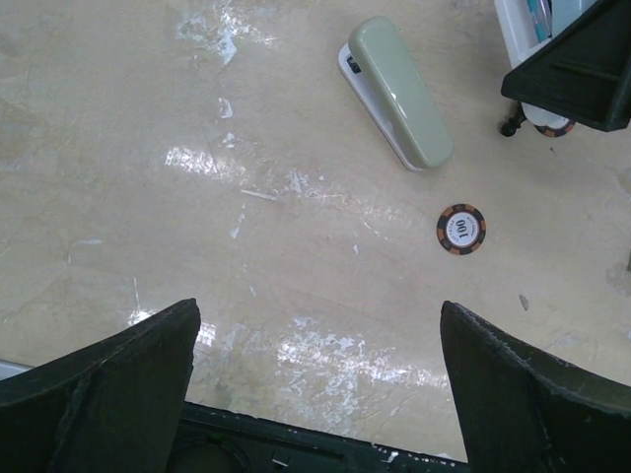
How far from the camera would you say pixel (362, 453) is, in inches? Number only.

12.9

Pixel (86, 198) — depth, in inches? Number only.

11.8

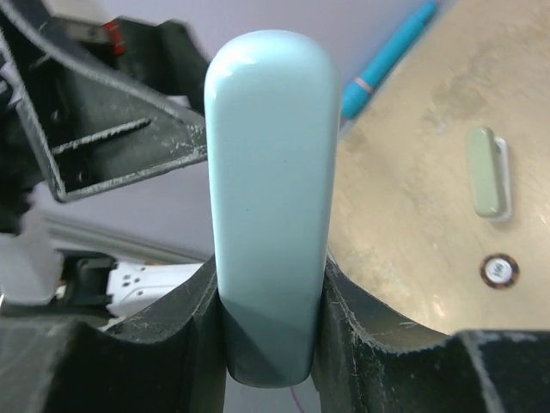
How far from the camera would you say pixel (176, 237) is, in inches? Number only.

32.4

Pixel (45, 280) — depth, in inches? Number only.

16.5

